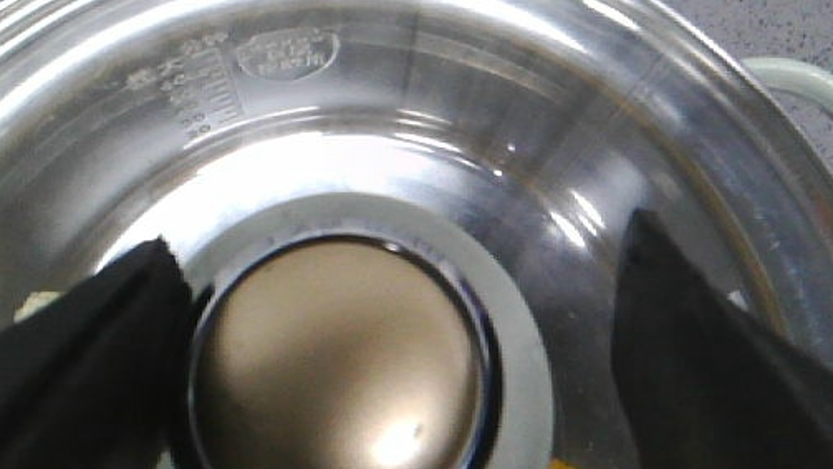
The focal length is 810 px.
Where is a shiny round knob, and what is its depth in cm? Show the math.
Position in the image: (340, 370)
Edges: (194, 389), (482, 389)
Span in pixels = 482 - 194 = 288 px
Actual span ≈ 3.8 cm
Depth = focal length × actual span / span in pixels = 810 × 3.8 / 288 = 10.7 cm
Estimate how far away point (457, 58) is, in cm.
22.0
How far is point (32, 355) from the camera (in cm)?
8.0
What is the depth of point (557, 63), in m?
0.212
